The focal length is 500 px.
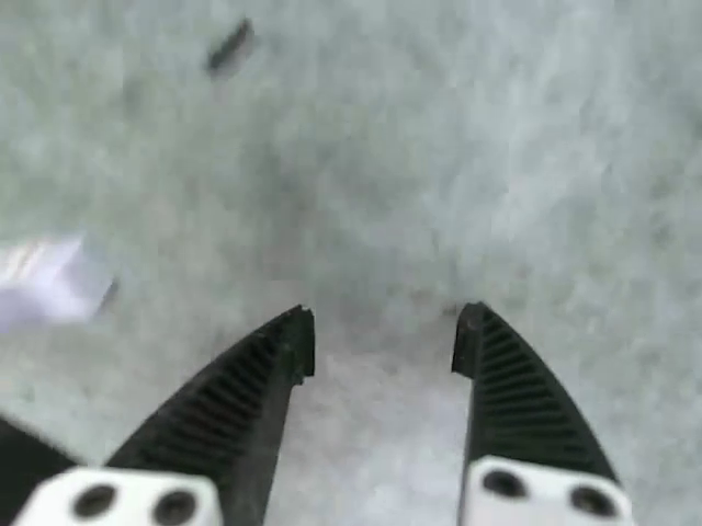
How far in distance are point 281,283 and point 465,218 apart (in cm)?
4.7

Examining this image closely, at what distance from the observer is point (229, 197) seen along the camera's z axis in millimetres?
108

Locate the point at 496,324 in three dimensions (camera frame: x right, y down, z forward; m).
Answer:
(0.036, 0.016, 0.119)

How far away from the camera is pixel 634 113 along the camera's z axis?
0.290 ft

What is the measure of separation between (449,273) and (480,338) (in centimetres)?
1.6

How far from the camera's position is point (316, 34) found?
0.085 metres

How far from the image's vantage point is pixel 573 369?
134mm

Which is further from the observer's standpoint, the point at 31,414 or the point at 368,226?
the point at 31,414

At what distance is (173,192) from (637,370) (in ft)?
0.408

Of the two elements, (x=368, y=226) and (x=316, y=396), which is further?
(x=316, y=396)

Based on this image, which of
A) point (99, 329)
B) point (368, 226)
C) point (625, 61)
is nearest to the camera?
point (625, 61)

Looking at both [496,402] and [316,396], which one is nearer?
[496,402]

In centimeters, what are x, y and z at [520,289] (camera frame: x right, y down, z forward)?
(4.1, 0.7, 11.7)

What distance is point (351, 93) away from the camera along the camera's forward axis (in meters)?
0.091

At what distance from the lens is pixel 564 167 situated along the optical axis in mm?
96

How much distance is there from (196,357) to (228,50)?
89mm

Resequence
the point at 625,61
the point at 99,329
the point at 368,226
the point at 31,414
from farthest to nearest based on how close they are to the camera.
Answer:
the point at 31,414
the point at 99,329
the point at 368,226
the point at 625,61

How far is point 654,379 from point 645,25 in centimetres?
9.4

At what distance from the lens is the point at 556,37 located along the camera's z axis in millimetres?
82

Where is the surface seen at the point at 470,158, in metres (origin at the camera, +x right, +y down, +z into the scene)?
(0.024, -0.019, 0.097)

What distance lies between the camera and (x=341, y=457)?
17.1 cm

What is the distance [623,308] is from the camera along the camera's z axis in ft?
0.388

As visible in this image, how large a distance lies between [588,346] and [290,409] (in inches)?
3.46
